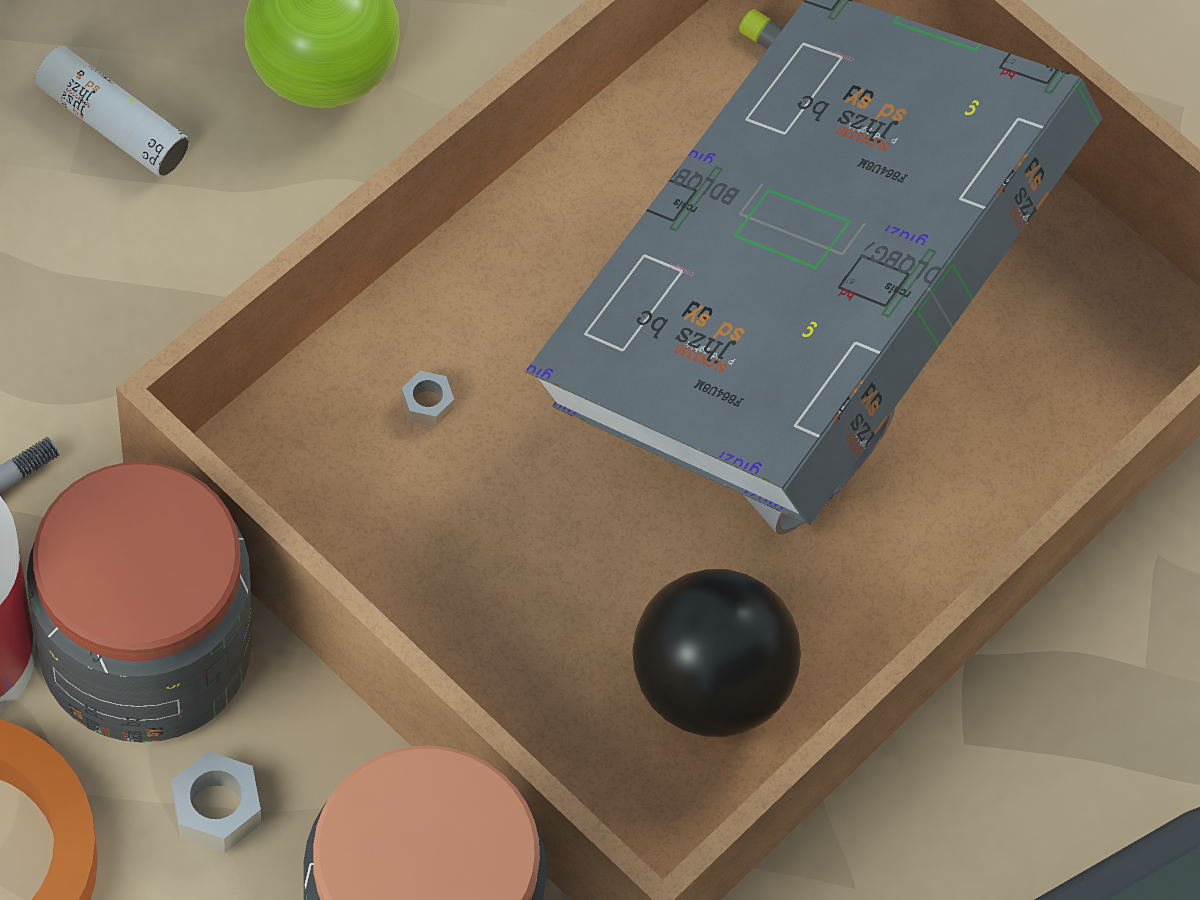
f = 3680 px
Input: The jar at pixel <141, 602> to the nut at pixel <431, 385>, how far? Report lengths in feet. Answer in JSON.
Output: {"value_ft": 0.6}
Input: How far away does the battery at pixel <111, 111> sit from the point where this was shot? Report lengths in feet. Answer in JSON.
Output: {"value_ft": 5.1}
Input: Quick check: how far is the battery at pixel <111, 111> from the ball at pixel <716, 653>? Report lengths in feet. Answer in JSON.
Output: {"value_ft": 1.2}
